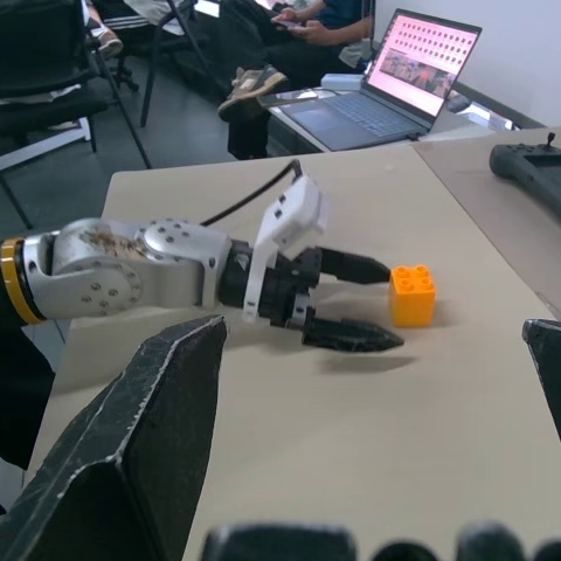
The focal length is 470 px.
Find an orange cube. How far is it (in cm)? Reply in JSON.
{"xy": [414, 295], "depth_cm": 35.0}
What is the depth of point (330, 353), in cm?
35.1
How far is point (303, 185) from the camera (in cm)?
31.3
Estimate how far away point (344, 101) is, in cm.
127.1
